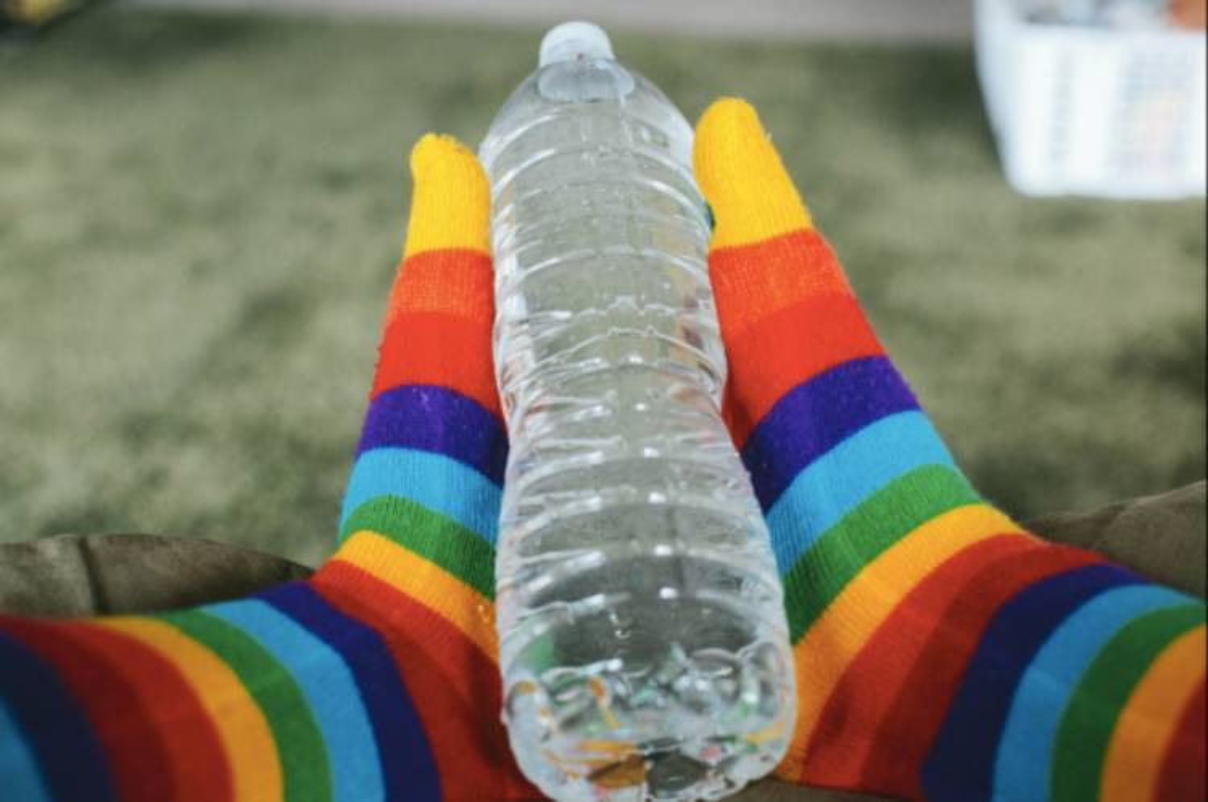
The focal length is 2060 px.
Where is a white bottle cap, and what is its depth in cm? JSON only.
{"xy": [574, 42], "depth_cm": 92.9}
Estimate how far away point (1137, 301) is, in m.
1.26
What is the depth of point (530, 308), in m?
0.83
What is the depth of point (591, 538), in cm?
73.4
